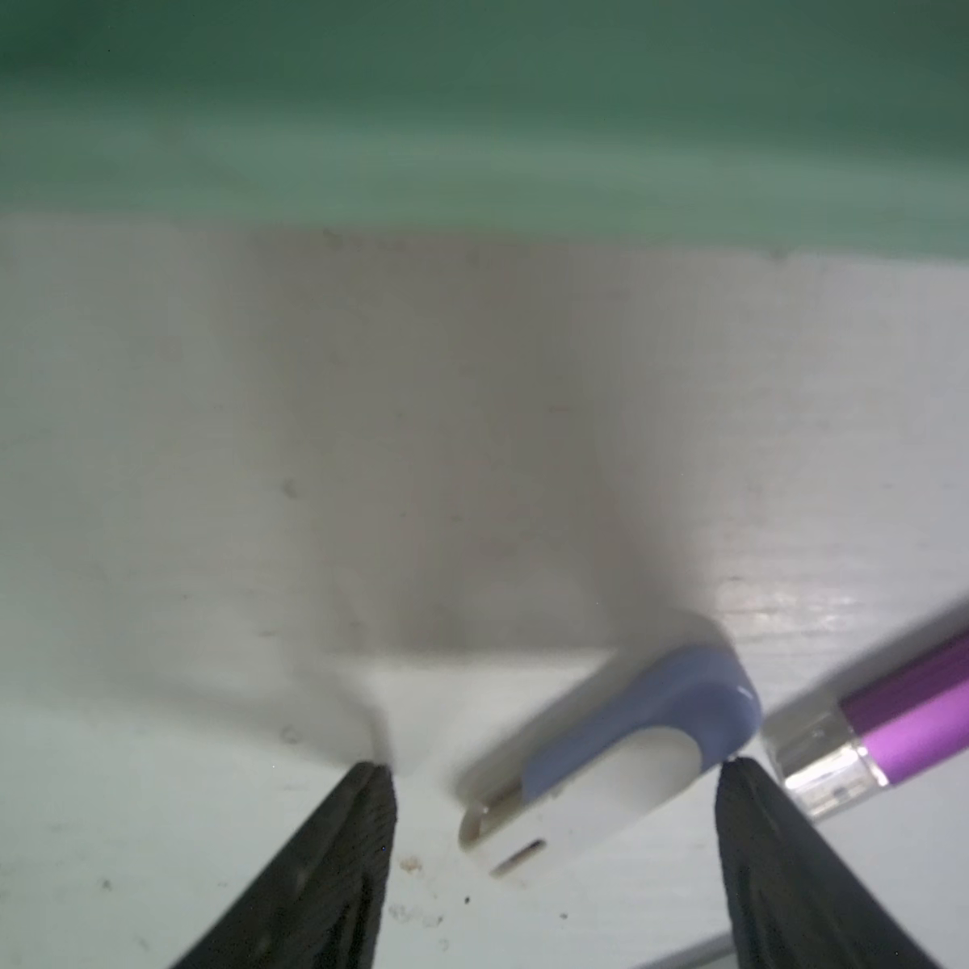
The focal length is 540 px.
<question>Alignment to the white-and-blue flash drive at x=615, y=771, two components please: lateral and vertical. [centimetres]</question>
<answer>0.9 cm right and 0.6 cm up should do it.</answer>
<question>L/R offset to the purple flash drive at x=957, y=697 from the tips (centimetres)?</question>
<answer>Around 6.3 cm right.</answer>
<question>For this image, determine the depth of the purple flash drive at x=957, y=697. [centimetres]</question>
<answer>I'd say 8.7 cm.</answer>
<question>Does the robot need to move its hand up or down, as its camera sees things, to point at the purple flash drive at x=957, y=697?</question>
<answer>It has to go up to point at the purple flash drive at x=957, y=697.</answer>
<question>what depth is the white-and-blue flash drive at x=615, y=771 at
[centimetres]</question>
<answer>The white-and-blue flash drive at x=615, y=771 sits about 9.1 cm away.</answer>
